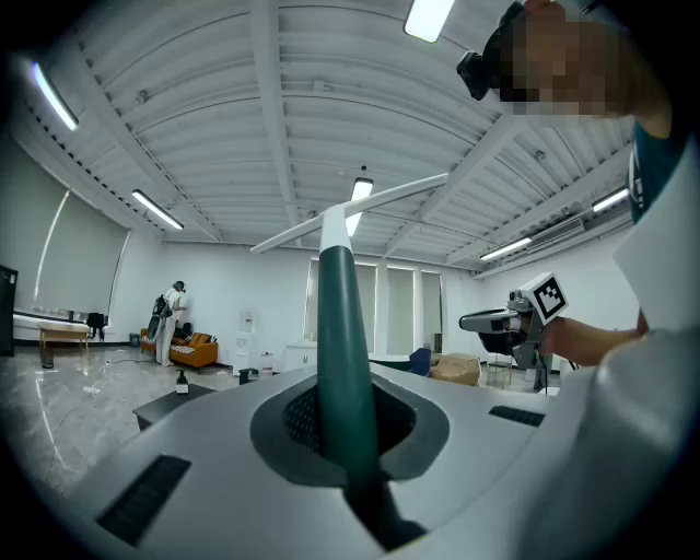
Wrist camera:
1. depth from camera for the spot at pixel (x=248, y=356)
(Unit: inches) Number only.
111.2
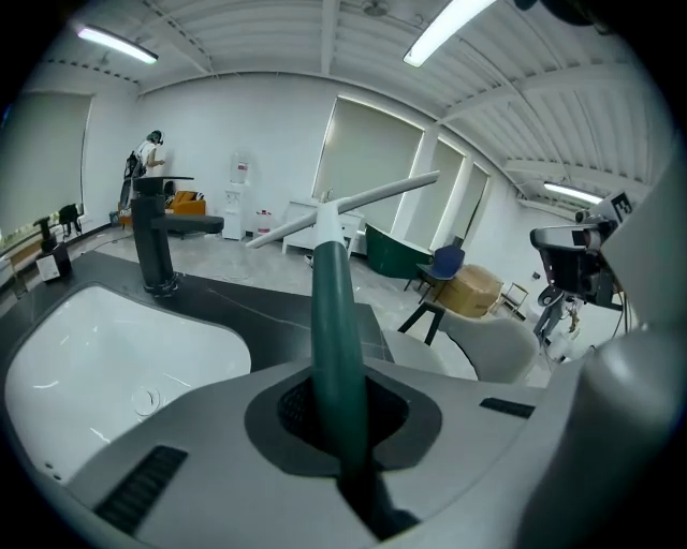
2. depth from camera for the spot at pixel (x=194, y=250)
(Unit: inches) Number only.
70.4
